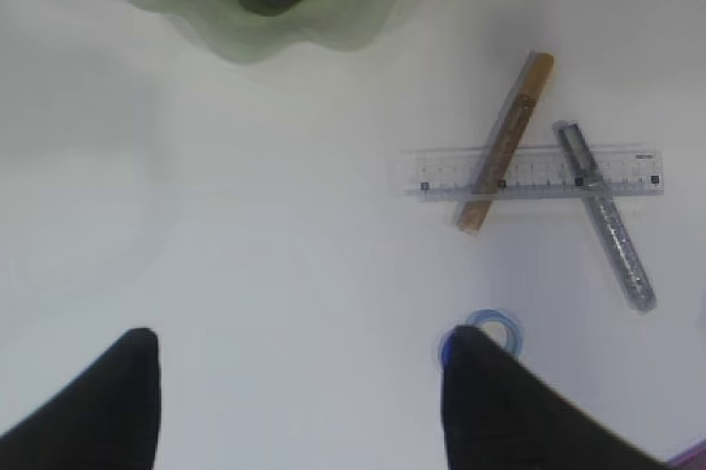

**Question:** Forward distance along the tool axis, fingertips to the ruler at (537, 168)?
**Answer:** About 0.306 m.

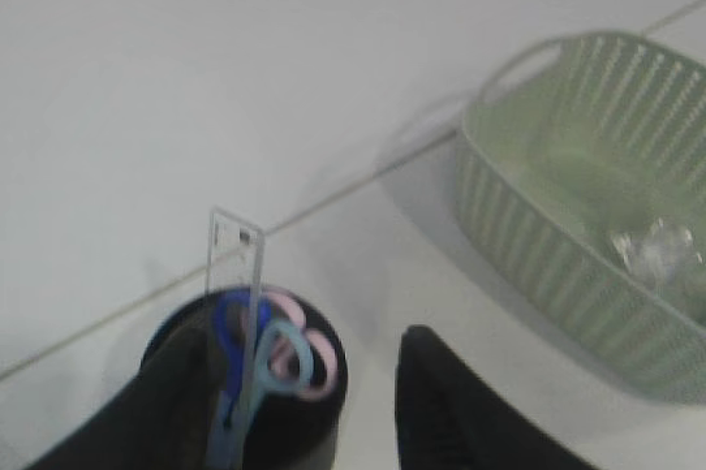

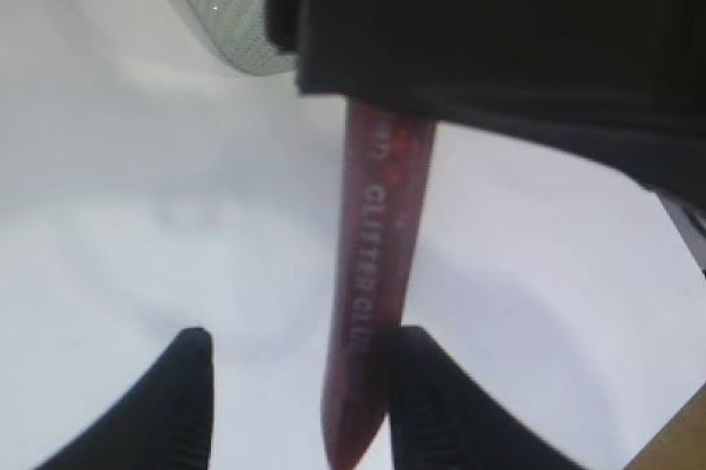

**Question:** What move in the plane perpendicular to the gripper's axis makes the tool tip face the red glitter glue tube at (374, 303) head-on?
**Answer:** Translate 0.013 m right and 0.015 m up.

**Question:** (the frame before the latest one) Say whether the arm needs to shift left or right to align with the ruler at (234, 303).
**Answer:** I'd say left.

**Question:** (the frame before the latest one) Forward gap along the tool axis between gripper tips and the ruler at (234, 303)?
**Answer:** Approximately 0.126 m.

